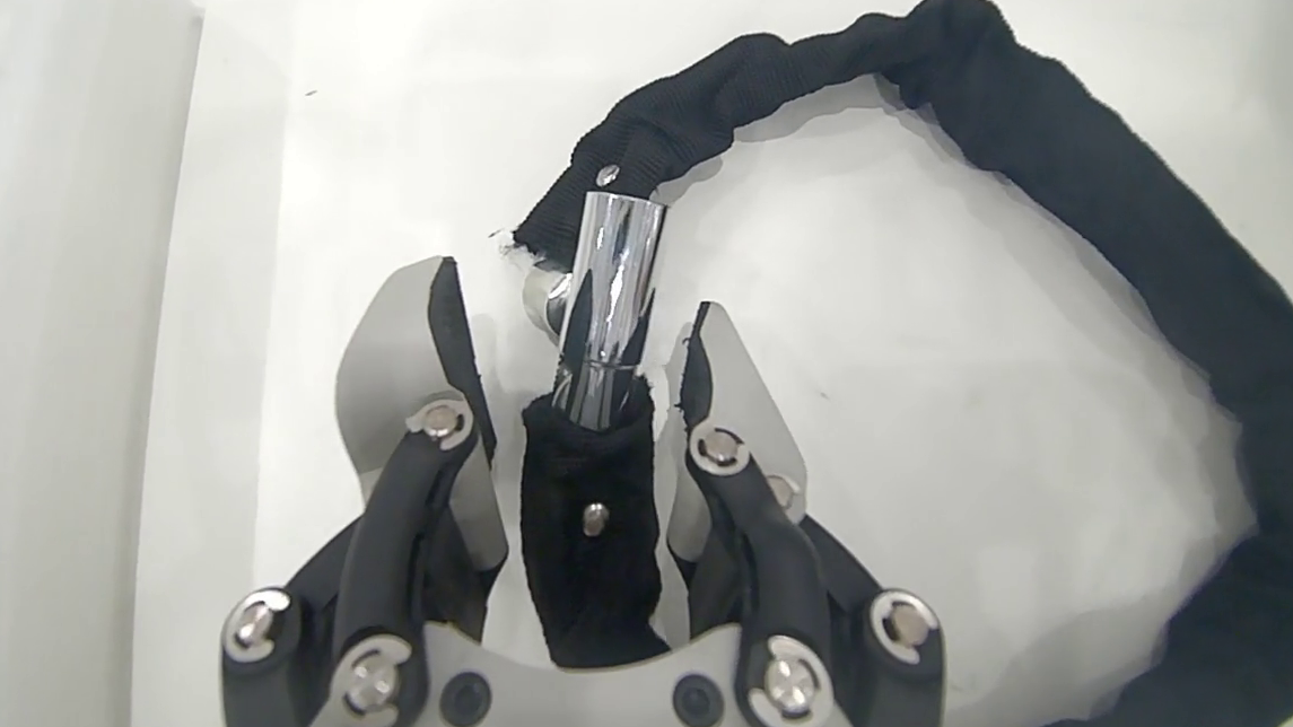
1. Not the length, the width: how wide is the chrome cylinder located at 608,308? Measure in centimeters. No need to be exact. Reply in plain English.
The true width of the chrome cylinder located at 608,308 is 2 centimeters.
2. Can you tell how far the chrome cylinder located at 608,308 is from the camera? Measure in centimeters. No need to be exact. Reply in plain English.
The camera sees the chrome cylinder located at 608,308 at a depth of 11 centimeters.
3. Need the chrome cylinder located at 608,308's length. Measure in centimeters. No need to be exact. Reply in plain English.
The length of the chrome cylinder located at 608,308 is about 5 centimeters.
